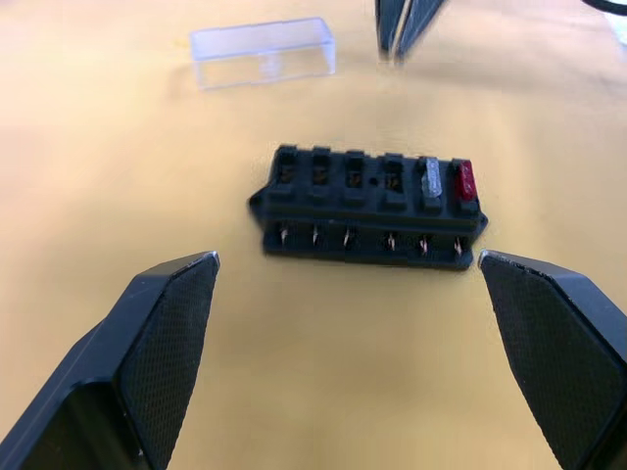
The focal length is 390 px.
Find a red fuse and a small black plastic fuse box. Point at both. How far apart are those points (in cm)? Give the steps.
Red fuse: at (464, 183), depth ≈ 16.3 cm
Small black plastic fuse box: at (349, 206), depth ≈ 16.3 cm
Offset across the image ≈ 5.0 cm
Depth offset = 16.3 - 16.3 = 0.0 cm
Total distance = √(offset across the image² + depth offset²) = √(5.0² + 0.0²) = 5.0 cm
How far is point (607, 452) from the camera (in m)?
0.06
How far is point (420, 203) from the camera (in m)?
0.16
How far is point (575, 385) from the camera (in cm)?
6.5
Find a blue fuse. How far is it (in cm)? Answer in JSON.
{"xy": [432, 183], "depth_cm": 16.4}
